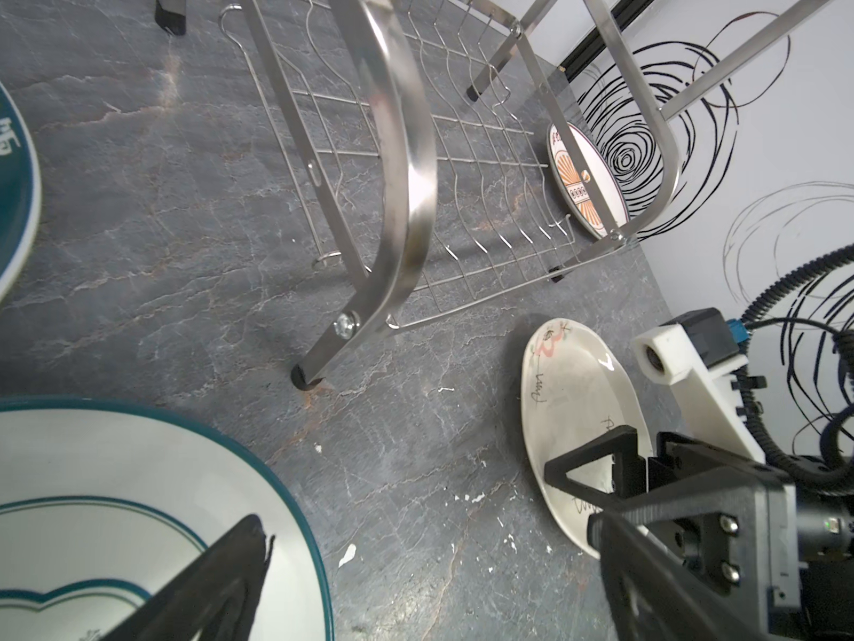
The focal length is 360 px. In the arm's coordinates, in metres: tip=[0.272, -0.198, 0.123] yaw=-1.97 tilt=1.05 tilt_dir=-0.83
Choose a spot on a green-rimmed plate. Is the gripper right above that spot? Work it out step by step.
Green-rimmed plate: pixel (92, 471)
Going straight down, the gripper lands at: (307, 523)
Error right in the picture: about -0.080 m
Error up in the picture: about 0.018 m
Picture right, in the arm's axes = (cos(yaw), sin(yaw)) = (cos(-1.97), sin(-1.97)) = (-0.389, -0.921)
Picture up, in the arm's axes = (-sin(yaw), cos(yaw)) = (0.921, -0.389)
Move = error right * picture right + error up * picture up = -0.080 * (-0.389, -0.921) + 0.018 * (0.921, -0.389) = (0.048, 0.067) m
Target = tip + move = (0.272, -0.198) + (0.048, 0.067) = (0.320, -0.131) m
Length of the move = sqrt(0.048^2 + 0.067^2) = 0.082 m
Lined up (within 0.02 m)? 0.082 >= 0.02, so no
